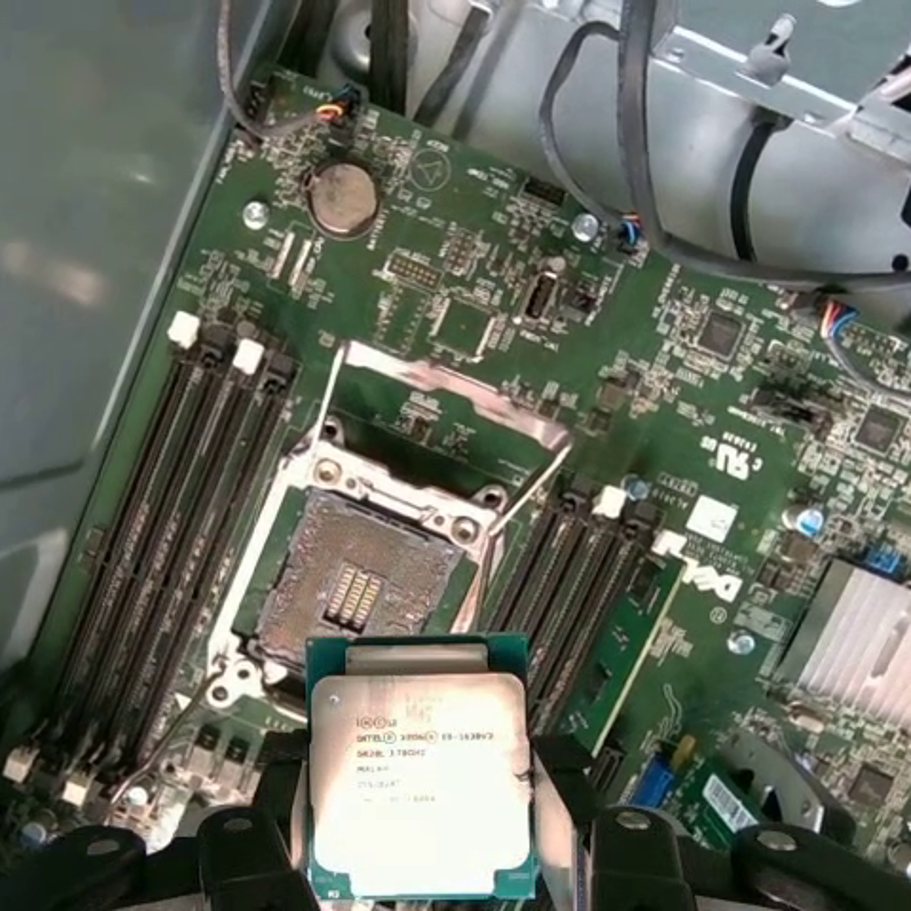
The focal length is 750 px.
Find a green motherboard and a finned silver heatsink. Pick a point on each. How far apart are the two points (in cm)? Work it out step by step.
Green motherboard: at (682, 464), depth ≈ 23.5 cm
Finned silver heatsink: at (879, 646), depth ≈ 22.8 cm
Offset in the image plane ≈ 8.1 cm
Depth offset = 23.5 - 22.8 = 0.7 cm
Straight-line distance = √(offset in the image plane² + depth offset²) = √(8.1² + 0.7²) = 8.1 cm
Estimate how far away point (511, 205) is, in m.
0.228
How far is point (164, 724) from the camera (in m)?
0.249
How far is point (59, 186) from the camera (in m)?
0.152
